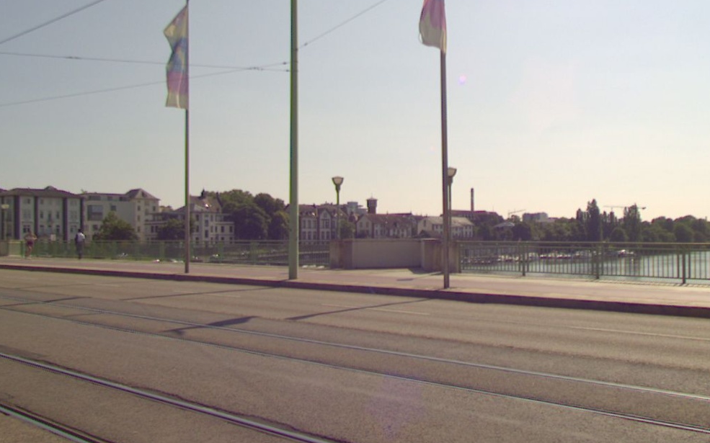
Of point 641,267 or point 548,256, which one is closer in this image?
point 641,267

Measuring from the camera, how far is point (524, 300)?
52.4ft

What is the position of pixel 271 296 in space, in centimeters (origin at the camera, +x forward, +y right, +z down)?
(1842, -209, 186)

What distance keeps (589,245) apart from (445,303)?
634cm

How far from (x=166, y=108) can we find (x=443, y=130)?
1193 centimetres

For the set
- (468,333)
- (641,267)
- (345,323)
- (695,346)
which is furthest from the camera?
(641,267)

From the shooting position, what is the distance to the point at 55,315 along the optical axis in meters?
12.7

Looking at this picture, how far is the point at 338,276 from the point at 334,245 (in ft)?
13.8

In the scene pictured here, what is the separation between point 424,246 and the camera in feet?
84.1

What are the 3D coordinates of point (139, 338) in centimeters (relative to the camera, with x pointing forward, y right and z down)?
(990, -290, 153)

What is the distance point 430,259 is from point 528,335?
13.9m

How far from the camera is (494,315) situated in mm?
13556

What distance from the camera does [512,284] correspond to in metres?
19.1

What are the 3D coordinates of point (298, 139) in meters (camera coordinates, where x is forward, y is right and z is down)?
(22.61, -1.72, -2.51)

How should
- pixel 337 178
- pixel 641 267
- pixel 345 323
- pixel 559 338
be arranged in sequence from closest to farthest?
pixel 559 338 → pixel 345 323 → pixel 641 267 → pixel 337 178

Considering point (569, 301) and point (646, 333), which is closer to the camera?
point (646, 333)

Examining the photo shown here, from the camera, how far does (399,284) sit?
20.2 metres

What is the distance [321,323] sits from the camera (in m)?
12.3

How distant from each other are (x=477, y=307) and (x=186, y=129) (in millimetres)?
15337

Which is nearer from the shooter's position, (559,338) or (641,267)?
(559,338)

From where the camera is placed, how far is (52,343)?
9.39m

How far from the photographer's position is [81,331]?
10480 millimetres

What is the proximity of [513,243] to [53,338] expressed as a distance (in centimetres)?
1535
